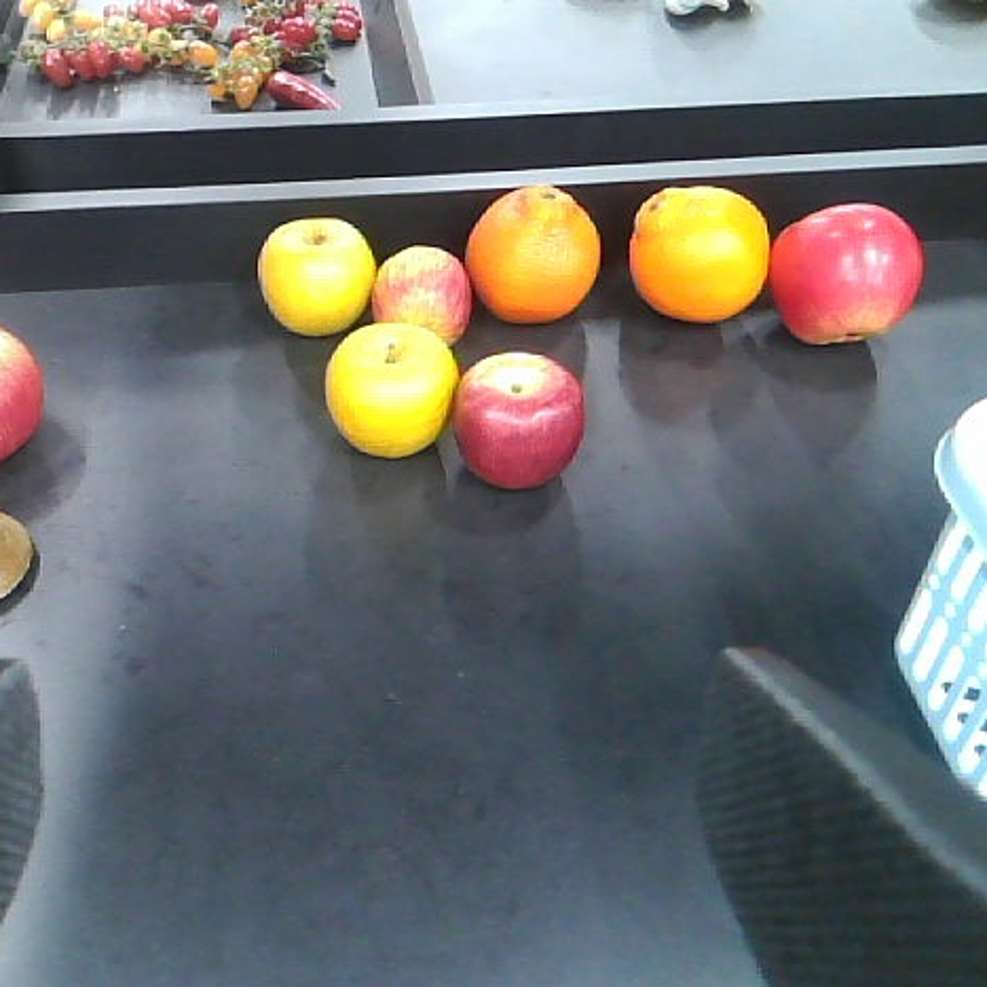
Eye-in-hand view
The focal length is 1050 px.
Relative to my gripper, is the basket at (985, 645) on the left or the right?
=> right
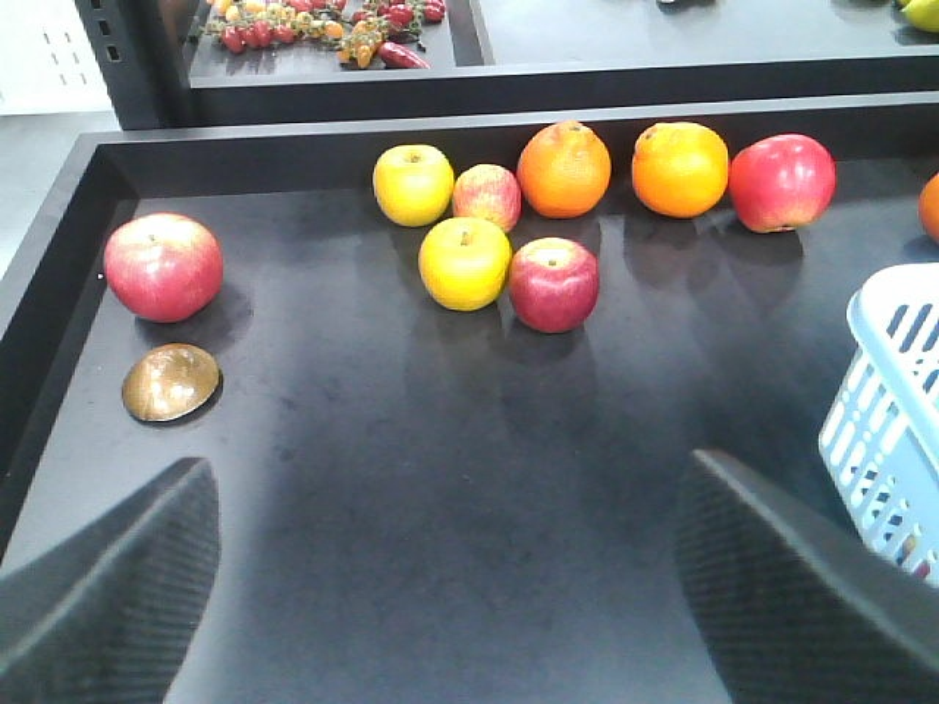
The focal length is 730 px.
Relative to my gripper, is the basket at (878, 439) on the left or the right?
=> right
